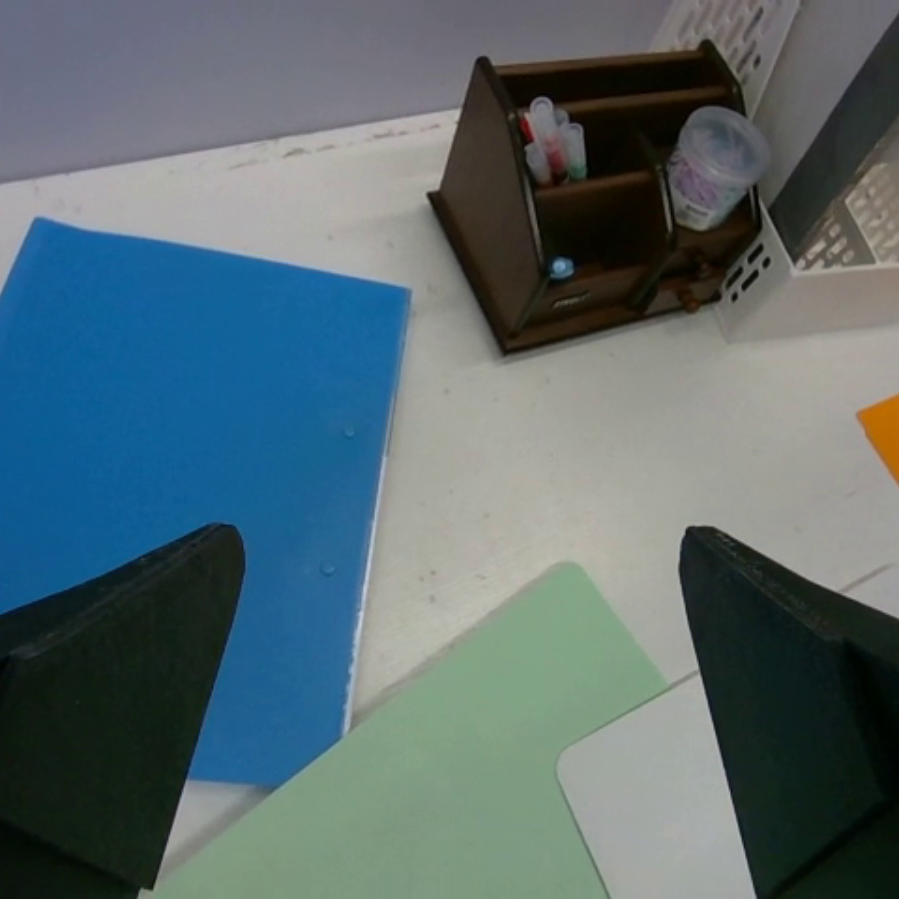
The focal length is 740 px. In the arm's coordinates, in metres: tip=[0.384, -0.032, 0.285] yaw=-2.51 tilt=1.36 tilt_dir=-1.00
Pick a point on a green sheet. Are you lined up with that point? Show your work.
Green sheet: pixel (435, 800)
Spot straight below the gripper: (348, 715)
Offset right in the picture ≈ 0.049 m
Offset up in the picture ≈ -0.041 m
Picture right, in the arm's axes = (cos(yaw), sin(yaw)) = (cos(-2.51), sin(-2.51)) = (-0.807, -0.590)
Picture up, in the arm's axes = (-sin(yaw), cos(yaw)) = (0.590, -0.807)
Move = offset right * picture right + offset up * picture up = 0.049 * (-0.807, -0.590) + (-0.041) * (0.590, -0.807) = (-0.064, 0.004) m
Target = tip + move = (0.384, -0.032) + (-0.064, 0.004) = (0.320, -0.028) m
Distance to move = sqrt((-0.064)^2 + 0.004^2) = 0.064 m
Lined up (within 0.02 m)? 0.064 >= 0.02, so no
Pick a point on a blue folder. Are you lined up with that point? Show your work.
Blue folder: pixel (156, 388)
Spot straight below the gripper: (348, 715)
Offset right in the picture ≈ -0.130 m
Offset up in the picture ≈ 0.182 m
Picture right, in the arm's axes = (cos(yaw), sin(yaw)) = (cos(-2.51), sin(-2.51)) = (-0.807, -0.590)
Picture up, in the arm's axes = (-sin(yaw), cos(yaw)) = (0.590, -0.807)
Move = offset right * picture right + offset up * picture up = -0.130 * (-0.807, -0.590) + 0.182 * (0.590, -0.807) = (0.212, -0.070) m
Target = tip + move = (0.384, -0.032) + (0.212, -0.070) = (0.596, -0.102) m
Distance to move = sqrt(0.212^2 + (-0.070)^2) = 0.223 m
Lined up (within 0.02 m)? 0.223 >= 0.02, so no
